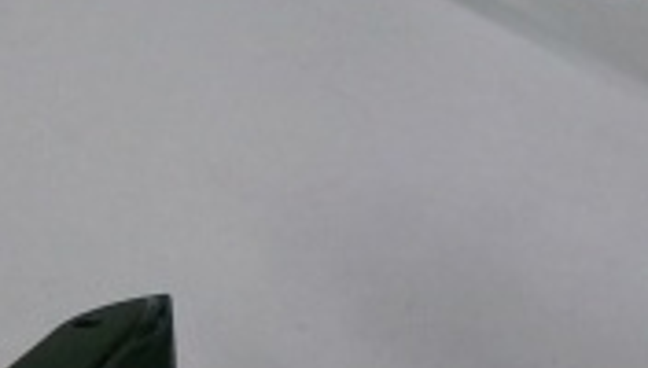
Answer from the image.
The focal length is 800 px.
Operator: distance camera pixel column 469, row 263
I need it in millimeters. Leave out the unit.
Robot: 154
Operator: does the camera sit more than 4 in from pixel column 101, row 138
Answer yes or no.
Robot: Yes
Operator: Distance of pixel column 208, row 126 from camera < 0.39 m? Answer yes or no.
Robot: Yes
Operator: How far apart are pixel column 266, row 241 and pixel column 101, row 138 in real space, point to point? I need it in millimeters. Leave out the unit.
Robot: 55
